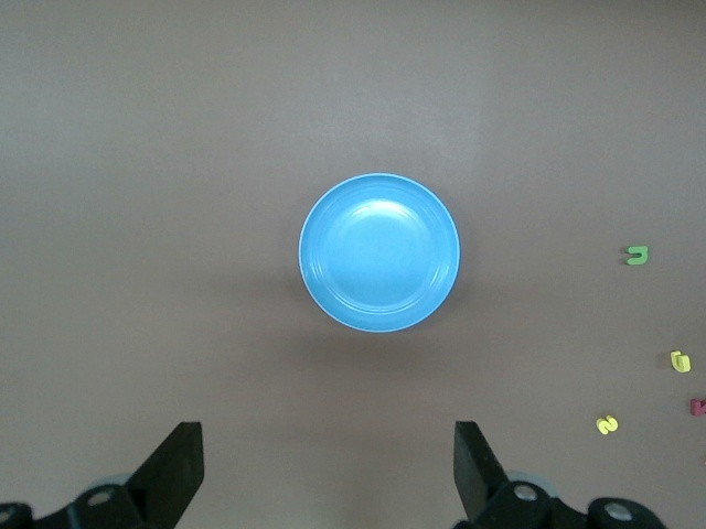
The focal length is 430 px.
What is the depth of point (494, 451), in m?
0.586
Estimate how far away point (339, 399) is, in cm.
58.3
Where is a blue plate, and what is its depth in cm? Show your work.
Pixel: (380, 252)
Opposite edges: (298, 252), (460, 252)
Apparent size = 460 - 298 = 162 px
Physical size ~ 19.9 cm
Depth = focal length * physical size / apparent size = 430 * 19.9 / 162 = 52.8 cm
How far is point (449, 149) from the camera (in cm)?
52.3
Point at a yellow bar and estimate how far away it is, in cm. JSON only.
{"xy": [681, 360], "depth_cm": 54.7}
